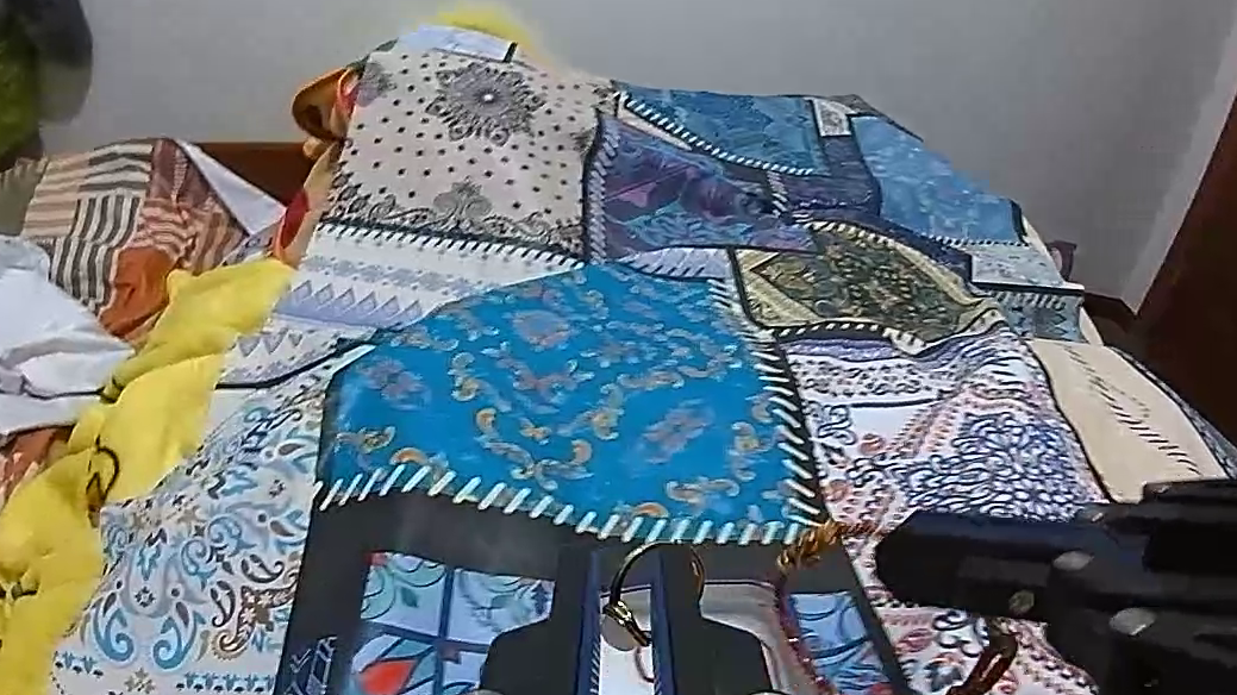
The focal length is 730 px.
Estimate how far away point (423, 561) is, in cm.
24.9
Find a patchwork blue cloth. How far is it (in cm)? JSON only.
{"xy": [604, 399], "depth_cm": 34.6}
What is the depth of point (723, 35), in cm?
140.1
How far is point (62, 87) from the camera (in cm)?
116.2
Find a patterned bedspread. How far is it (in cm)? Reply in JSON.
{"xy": [611, 313], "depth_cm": 43.6}
